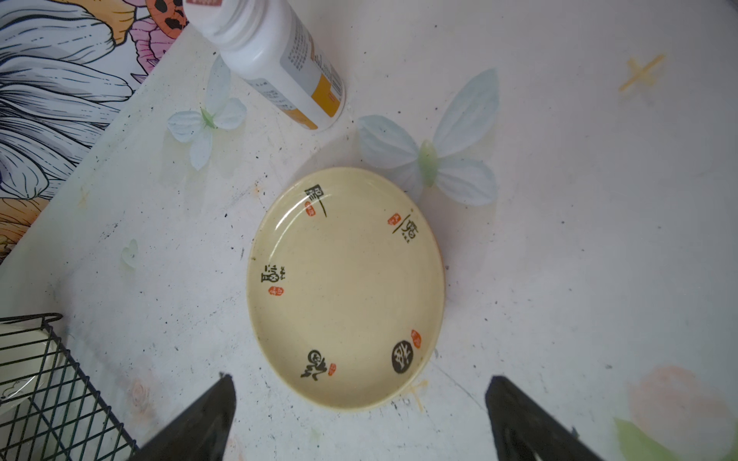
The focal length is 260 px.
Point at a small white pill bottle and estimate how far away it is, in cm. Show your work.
Pixel: (280, 60)
Edges: (241, 77), (303, 24)
Apparent size = sqrt((303 - 241)^2 + (77 - 24)^2) = 82 px
Actual size: about 4.8 cm
Depth = focal length * actual size / apparent size = 260 * 4.8 / 82 = 15.2 cm
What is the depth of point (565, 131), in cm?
15.9
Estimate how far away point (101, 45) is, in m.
0.287
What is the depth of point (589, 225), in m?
0.153
